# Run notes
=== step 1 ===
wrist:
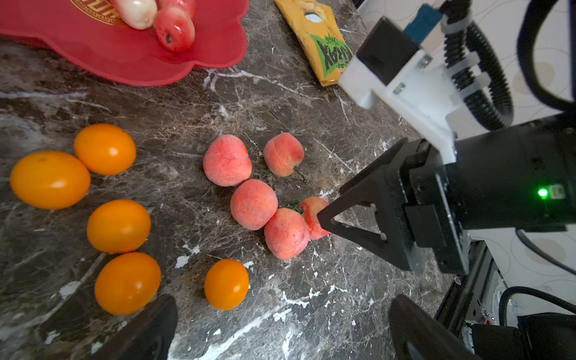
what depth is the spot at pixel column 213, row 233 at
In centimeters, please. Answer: around 18.9 cm
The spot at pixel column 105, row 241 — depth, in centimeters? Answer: around 12.6 cm
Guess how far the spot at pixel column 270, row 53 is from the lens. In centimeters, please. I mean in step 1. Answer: around 32.6 cm
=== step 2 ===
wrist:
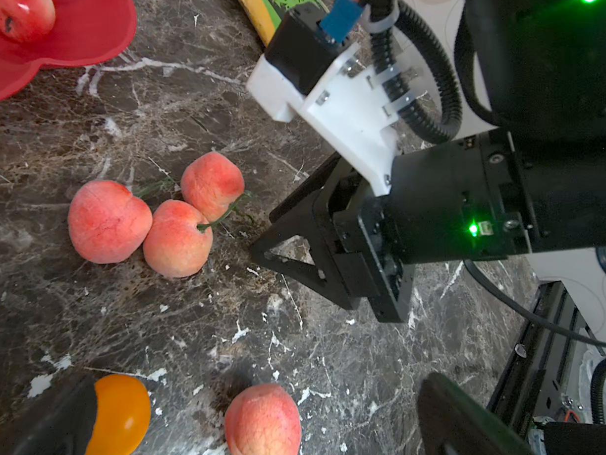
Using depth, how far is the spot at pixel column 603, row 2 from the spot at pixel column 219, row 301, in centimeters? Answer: around 21.1 cm
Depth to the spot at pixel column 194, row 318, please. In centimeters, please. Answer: around 20.7 cm
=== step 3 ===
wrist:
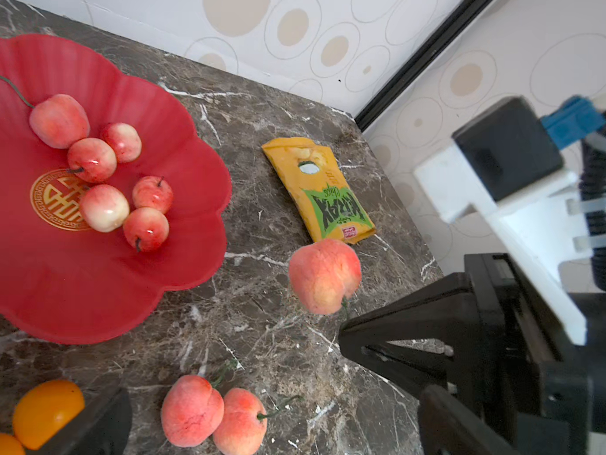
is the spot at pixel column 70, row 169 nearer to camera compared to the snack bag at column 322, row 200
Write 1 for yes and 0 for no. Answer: 1
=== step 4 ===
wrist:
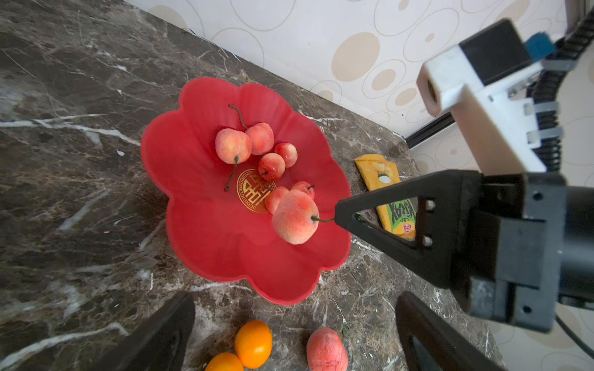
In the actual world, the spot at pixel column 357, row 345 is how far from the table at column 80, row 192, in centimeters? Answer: around 34.1 cm
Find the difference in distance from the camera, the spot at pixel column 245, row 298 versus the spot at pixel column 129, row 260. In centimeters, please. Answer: around 4.1 cm
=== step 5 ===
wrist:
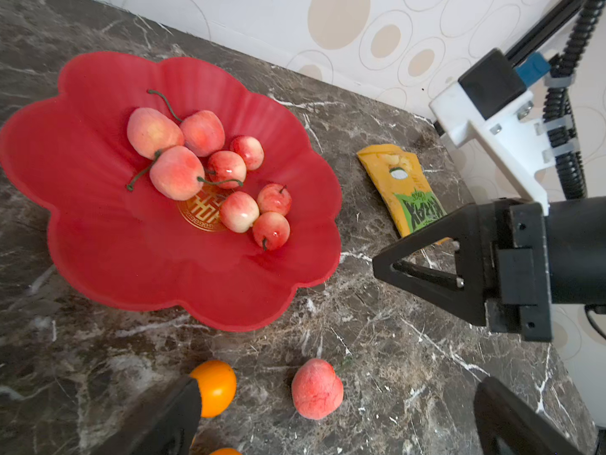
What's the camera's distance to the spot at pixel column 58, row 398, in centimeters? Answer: around 18.8 cm
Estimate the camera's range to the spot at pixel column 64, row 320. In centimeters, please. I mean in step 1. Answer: around 12.3 cm
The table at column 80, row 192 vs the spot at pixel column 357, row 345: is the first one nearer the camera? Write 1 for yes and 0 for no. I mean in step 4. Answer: 1
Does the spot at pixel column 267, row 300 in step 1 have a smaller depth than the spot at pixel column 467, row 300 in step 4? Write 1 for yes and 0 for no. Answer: 0
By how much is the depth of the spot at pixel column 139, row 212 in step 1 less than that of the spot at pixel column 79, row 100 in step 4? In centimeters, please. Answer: 6.2 cm
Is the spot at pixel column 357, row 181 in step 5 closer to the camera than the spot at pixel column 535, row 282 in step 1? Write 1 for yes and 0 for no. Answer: 1
